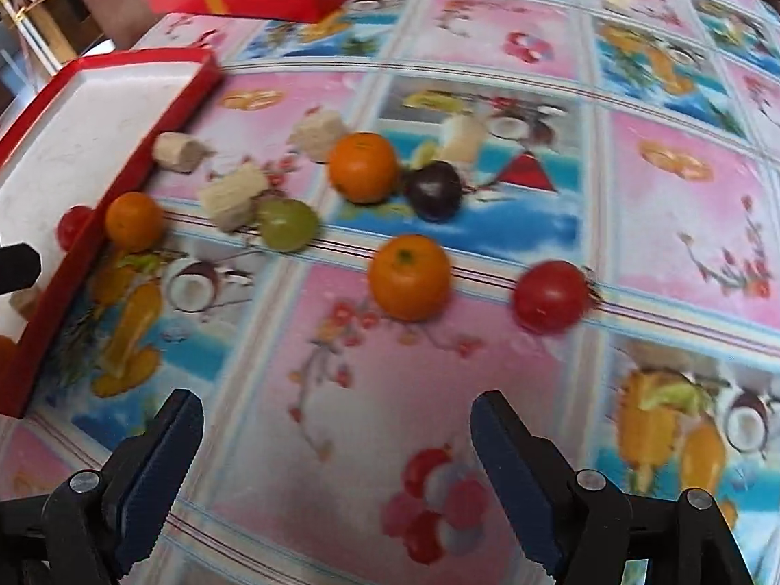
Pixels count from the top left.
[request] To move the green fruit located at (287, 223) onto the spot of the dark plum located at (435, 190) by the shortest path, which way does it go in the image, right or left?
[reply] right
[request] Turn this picture upside down. Is the dark plum located at (435, 190) then on the left or right of the green fruit located at (287, 223)?
[reply] left
[request] If fog creeps into the image from the top edge, which of the tomato located at (551, 296) or the dark plum located at (435, 190) is swallowed first?
[reply] the dark plum
